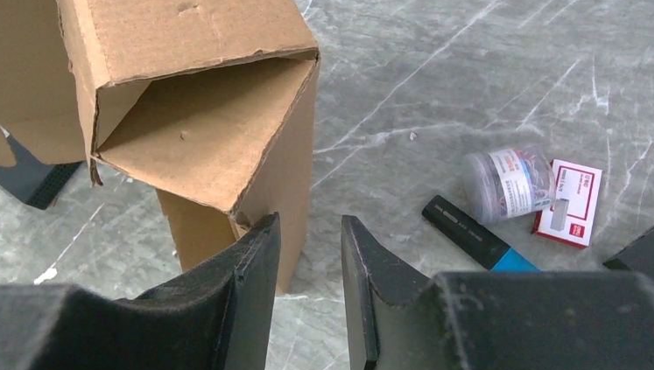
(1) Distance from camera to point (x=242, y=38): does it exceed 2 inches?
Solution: yep
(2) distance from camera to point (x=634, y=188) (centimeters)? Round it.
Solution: Looks like 32 centimeters.
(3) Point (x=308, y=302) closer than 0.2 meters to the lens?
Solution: nope
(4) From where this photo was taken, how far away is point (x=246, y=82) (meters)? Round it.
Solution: Depth: 0.12 meters.
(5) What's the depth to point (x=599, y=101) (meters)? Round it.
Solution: Roughly 0.35 meters.
